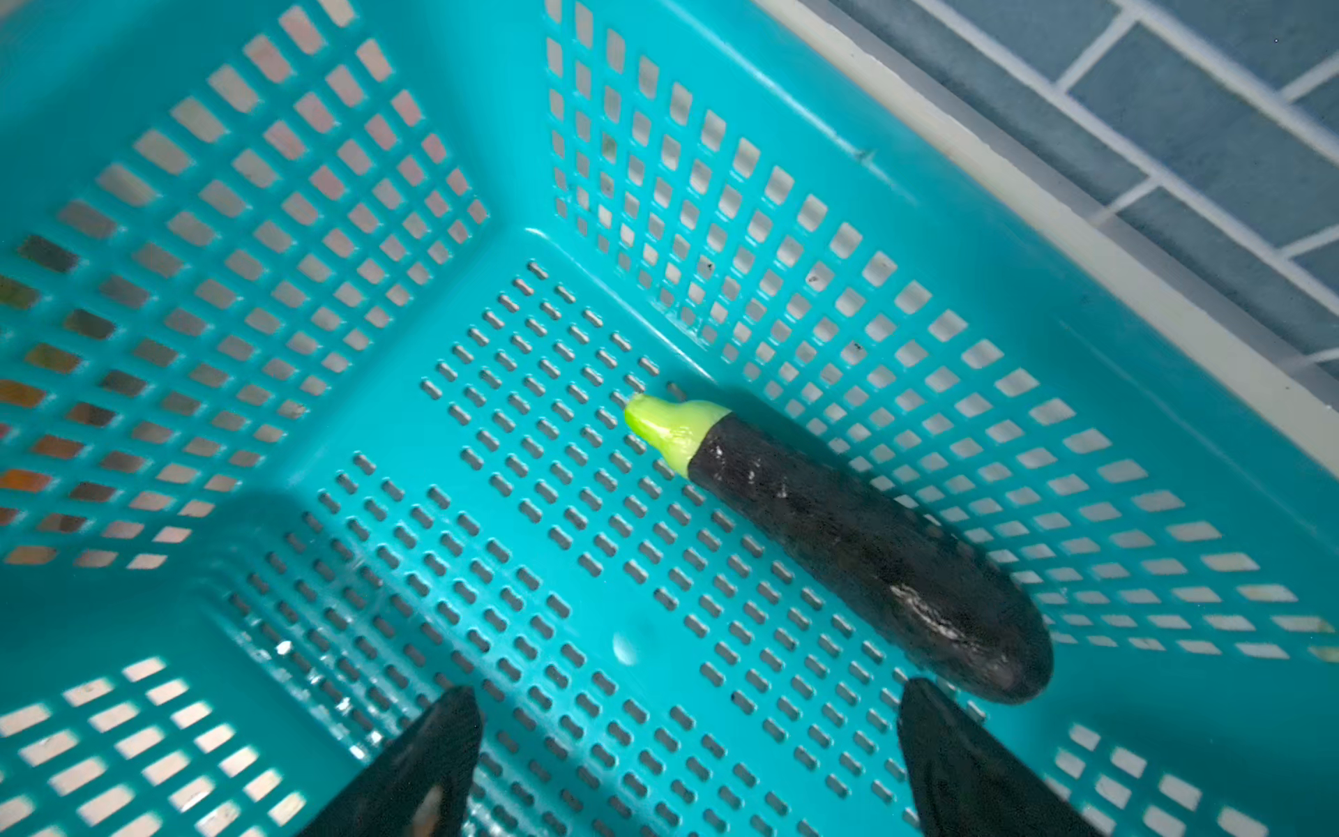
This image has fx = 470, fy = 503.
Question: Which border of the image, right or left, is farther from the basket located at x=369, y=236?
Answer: right

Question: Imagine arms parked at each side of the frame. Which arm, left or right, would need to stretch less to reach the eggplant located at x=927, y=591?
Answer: right

